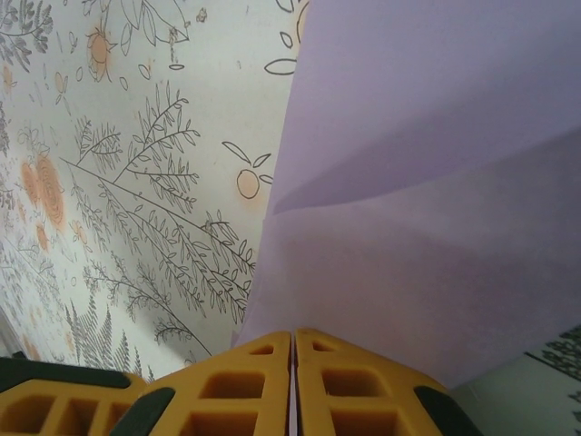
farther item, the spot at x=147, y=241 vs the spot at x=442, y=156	spot at x=147, y=241
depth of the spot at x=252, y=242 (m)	0.099
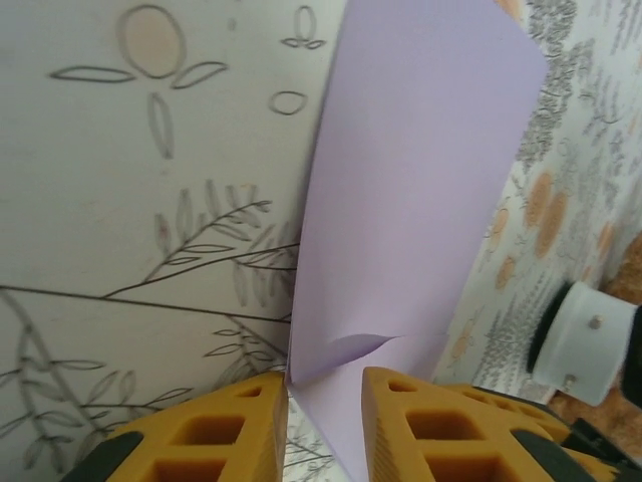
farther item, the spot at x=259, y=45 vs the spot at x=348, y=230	spot at x=348, y=230
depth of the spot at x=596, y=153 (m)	0.243
